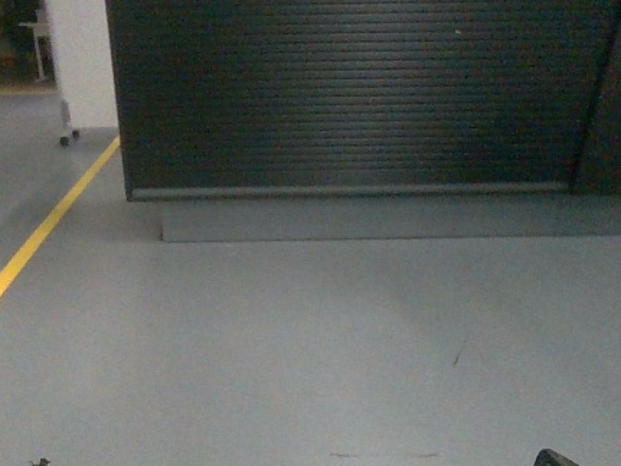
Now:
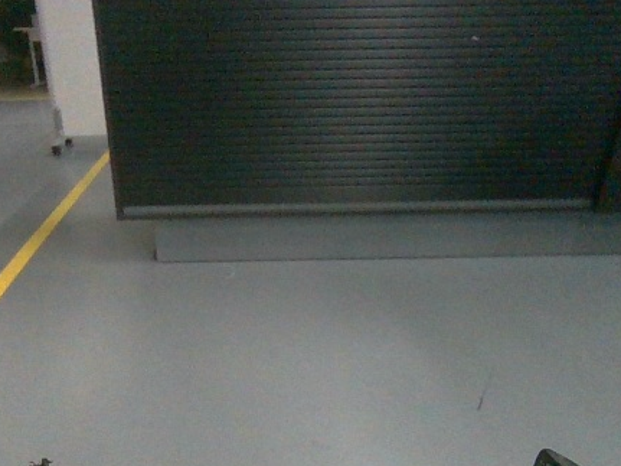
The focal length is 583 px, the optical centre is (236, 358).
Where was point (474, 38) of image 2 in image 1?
[457, 31]
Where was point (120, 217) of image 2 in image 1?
[130, 198]
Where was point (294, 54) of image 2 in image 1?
[292, 46]
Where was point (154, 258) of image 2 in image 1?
[161, 239]
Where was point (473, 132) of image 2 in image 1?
[458, 119]
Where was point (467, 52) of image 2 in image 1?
[452, 45]
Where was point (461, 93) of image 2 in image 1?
[447, 83]
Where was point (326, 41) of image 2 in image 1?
[321, 34]
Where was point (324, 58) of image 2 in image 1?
[320, 50]
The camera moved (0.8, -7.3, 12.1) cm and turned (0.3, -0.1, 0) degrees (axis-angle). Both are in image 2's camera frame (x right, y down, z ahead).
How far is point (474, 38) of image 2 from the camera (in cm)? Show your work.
Same point in image 1: (457, 31)
Lens distortion: small
Corrected for the turn = (457, 31) rotated by (-0.3, 0.1, 0) degrees = (458, 35)
Disparity in x = 458 - 474 = -16 px
Pixels from centre = 458 - 236 = 222 px
Depth = (focal length * move right - pixels from centre * move ahead) / disparity = (583 * 0.8 - 222 * 12.1) / (-16) = (466.4 - 2686.2) / (-16) = -2219.8 / (-16) = 138.7 cm
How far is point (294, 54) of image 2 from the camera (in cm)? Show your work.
Same point in image 1: (292, 46)
Lens distortion: small
Corrected for the turn = (292, 46) rotated by (-0.3, 0.1, 0) degrees = (293, 50)
Disparity in y = 50 - 54 = -4 px, too small to triangulate
Estimated depth ~ 136.1 cm
